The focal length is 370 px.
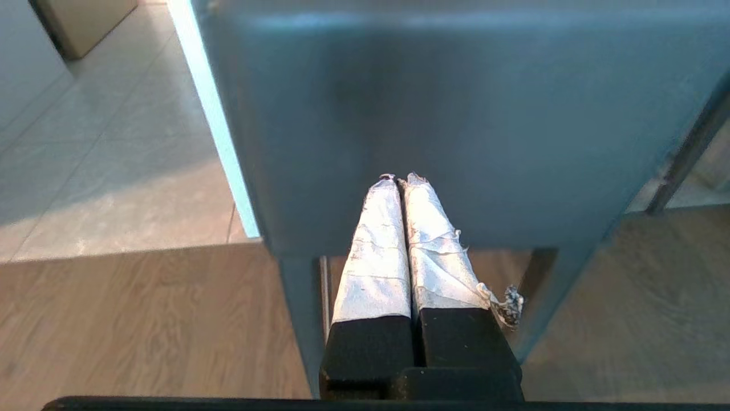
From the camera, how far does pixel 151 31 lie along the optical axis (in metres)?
2.244

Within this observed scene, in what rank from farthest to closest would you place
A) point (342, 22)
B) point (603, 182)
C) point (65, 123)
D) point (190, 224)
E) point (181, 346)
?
point (65, 123) > point (190, 224) > point (181, 346) > point (603, 182) > point (342, 22)

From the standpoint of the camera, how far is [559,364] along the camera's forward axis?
0.848 meters

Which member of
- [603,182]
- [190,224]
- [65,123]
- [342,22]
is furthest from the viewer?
[65,123]

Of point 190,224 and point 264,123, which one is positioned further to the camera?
point 190,224

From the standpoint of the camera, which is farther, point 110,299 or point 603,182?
point 110,299

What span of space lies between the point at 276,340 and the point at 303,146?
721 millimetres

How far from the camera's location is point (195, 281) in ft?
3.270

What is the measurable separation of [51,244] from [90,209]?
0.149 meters

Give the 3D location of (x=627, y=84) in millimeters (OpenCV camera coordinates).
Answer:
(188, -90, 261)

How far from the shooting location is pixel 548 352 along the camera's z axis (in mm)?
869

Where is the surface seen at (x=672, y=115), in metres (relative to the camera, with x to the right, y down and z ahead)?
(0.238, -0.073, 0.282)

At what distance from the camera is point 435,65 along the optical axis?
0.810 ft

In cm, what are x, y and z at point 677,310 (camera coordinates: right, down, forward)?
(80.9, 26.1, 94.2)

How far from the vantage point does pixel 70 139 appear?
144.6 cm

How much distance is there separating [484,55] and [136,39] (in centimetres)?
255.8

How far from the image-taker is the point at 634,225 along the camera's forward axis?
114.4 centimetres

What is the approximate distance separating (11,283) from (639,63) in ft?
4.569

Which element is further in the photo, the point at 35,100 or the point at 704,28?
the point at 35,100

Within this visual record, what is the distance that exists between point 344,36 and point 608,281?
1.073m

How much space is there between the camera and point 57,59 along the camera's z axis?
1.686m

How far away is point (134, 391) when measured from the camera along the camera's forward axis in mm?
792

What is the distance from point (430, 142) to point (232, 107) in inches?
5.95
